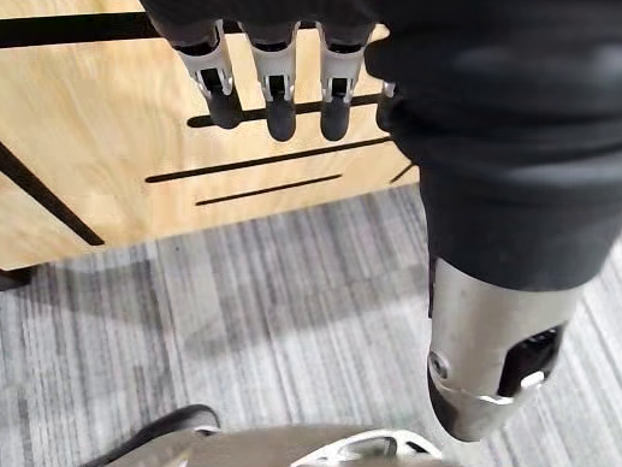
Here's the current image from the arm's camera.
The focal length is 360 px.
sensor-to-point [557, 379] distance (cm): 71.7
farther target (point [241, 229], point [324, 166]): point [241, 229]
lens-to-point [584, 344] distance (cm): 75.4
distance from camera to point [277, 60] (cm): 13.2
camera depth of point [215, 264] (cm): 62.9
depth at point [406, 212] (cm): 74.2
